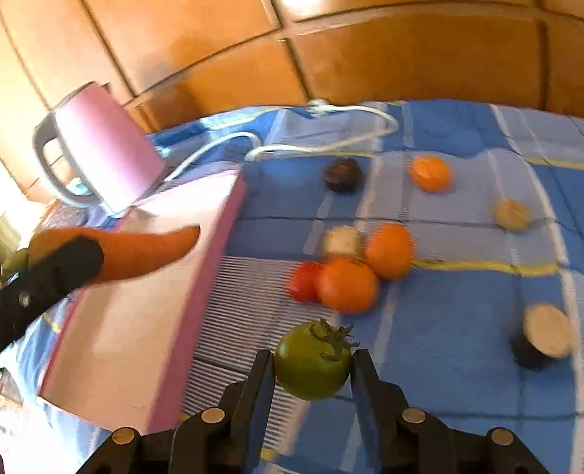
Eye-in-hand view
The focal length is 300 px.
### distance camera the pink tray near (x=156, y=293)
1: 5.2 in
2: 11.1 in
2

### What depth would a depth sensor at the camera report for the spot at (x=308, y=378)?
1: 4.0 in
2: 2.0 in
3: 1.0 in
1

### Order the green tomato near (x=312, y=360) and the red tomato near (x=304, y=281) by distance to the camera: which is closest?
1: the red tomato
2: the green tomato
2

### How far into the scene is the pink electric kettle near (x=97, y=155), counting from the camera?
1: 26.5 in
2: 15.9 in
2

### How far does the camera sit from the dark fruit near (x=342, y=174)?
1: 11.5 in
2: 6.3 in
1

